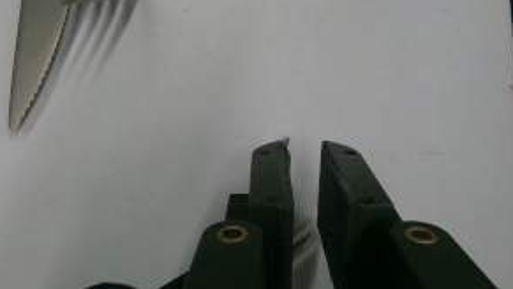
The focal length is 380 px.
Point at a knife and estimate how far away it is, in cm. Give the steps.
Position in the image: (39, 39)
Endpoints: (18, 29), (60, 36)
Size in pixels = sqrt((60 - 18)^2 + (36 - 29)^2) = 43 px
Real size ≈ 1.6 cm
Distance from the camera = focal length * real size / size in pixels = 380 * 1.6 / 43 = 14.1 cm
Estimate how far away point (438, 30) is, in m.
0.155
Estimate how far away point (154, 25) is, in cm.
14.9
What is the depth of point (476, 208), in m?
0.125
